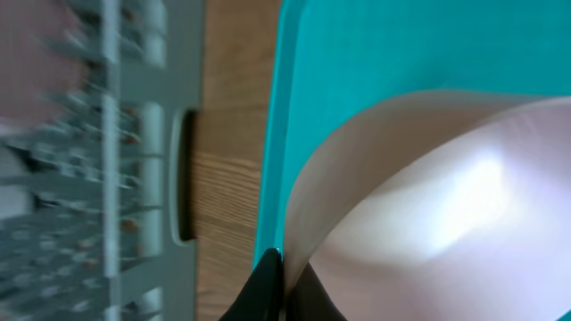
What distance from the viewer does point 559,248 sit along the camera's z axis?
0.11 meters

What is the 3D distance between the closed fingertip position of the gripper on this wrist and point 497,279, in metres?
0.10

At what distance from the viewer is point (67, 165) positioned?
1.305 feet

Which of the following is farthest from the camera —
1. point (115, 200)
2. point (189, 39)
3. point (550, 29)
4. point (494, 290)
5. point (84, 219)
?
point (84, 219)

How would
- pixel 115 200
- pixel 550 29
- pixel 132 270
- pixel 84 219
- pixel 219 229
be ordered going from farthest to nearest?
pixel 84 219 → pixel 219 229 → pixel 132 270 → pixel 115 200 → pixel 550 29

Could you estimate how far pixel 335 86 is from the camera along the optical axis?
10.33 inches

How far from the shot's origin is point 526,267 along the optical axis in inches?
4.62

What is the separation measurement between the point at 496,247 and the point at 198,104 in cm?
29.0

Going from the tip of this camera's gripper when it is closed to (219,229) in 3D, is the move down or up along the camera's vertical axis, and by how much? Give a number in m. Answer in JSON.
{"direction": "down", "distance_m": 0.045}

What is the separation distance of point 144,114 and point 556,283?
30.0 cm

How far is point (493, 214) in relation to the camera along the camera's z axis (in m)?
0.12

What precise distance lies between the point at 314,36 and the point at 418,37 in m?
0.09

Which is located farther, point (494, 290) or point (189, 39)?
point (189, 39)

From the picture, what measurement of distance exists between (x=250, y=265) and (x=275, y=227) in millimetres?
56

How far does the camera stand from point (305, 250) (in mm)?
72

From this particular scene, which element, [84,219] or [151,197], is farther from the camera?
[84,219]

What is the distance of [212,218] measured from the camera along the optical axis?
0.33m

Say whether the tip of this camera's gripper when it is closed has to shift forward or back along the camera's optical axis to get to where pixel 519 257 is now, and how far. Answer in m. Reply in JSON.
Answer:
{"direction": "forward", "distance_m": 0.024}

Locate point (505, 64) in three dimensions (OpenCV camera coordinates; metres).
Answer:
(0.165, -0.070, 0.212)

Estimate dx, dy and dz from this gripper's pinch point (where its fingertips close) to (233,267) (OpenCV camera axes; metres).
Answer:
(-0.056, 0.088, 0.233)

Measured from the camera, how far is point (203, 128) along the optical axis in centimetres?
32.5

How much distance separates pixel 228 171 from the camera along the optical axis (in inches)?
12.51

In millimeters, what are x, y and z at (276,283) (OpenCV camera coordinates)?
(-2, 31, 72)

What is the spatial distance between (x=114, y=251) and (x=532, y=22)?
1.237 feet

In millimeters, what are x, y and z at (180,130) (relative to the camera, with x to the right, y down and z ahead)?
(-109, -31, 309)

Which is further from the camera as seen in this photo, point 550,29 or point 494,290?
point 550,29

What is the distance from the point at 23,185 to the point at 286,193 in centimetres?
37.4
